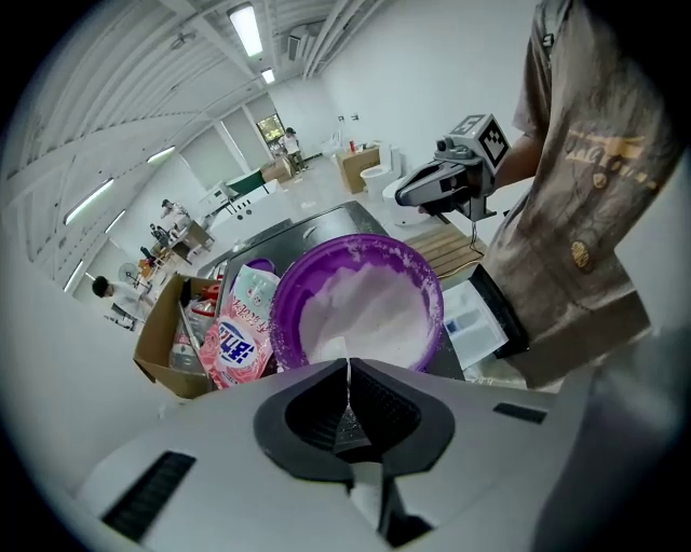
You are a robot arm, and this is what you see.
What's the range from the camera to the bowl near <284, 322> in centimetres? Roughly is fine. 17
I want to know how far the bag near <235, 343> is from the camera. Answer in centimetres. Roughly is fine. 28
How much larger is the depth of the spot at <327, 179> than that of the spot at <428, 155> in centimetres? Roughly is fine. 183
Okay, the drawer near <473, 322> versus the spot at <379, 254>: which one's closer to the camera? spot at <379, 254>
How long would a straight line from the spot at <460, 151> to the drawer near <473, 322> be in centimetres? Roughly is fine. 30
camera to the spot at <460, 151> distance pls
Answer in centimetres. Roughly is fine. 17
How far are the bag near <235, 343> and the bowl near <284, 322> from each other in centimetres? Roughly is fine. 21
